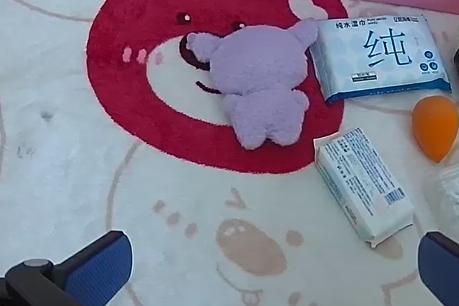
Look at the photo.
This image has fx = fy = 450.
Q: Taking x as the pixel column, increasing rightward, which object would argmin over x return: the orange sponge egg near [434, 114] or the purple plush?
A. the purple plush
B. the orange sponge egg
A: A
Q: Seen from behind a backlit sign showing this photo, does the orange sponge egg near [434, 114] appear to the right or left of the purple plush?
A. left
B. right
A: A
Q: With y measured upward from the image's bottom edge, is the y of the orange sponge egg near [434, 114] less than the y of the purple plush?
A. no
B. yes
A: B
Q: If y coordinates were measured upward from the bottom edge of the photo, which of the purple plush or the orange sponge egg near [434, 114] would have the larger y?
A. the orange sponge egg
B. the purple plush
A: B
